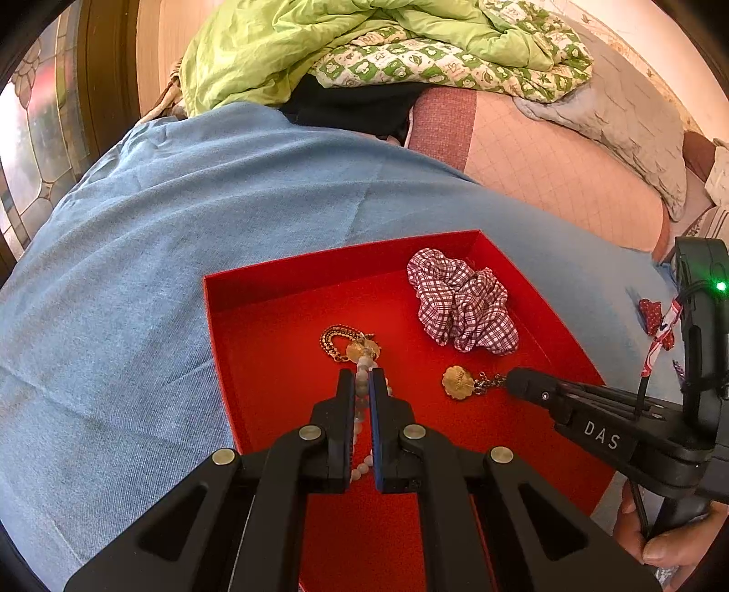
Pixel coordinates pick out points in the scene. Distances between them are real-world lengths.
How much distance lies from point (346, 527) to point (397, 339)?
0.406 feet

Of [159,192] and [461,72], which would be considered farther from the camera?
[461,72]

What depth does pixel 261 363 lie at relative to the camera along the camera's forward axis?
159mm

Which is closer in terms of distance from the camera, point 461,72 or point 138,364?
point 138,364

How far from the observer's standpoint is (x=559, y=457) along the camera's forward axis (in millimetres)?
145

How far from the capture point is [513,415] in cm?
16.4

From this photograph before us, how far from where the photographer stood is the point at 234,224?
0.750 ft

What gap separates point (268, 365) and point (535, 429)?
18.9cm

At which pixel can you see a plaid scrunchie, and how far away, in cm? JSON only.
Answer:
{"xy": [460, 305], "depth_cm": 18.0}

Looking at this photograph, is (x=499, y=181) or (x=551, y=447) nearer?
(x=551, y=447)

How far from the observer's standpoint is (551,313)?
193mm

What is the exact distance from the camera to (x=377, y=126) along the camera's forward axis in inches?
17.86

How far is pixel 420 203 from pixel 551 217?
0.996 feet

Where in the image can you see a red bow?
[654, 313]

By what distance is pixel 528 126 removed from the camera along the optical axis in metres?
0.378

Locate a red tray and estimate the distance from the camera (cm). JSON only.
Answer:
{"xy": [342, 259], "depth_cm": 19.6}

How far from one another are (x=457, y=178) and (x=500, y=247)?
20.0 centimetres

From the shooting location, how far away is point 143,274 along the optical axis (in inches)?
6.86

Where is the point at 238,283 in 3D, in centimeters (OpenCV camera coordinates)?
(-7.9, -1.3, 16.6)

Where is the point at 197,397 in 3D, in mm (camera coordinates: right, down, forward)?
(-97, 54, 137)
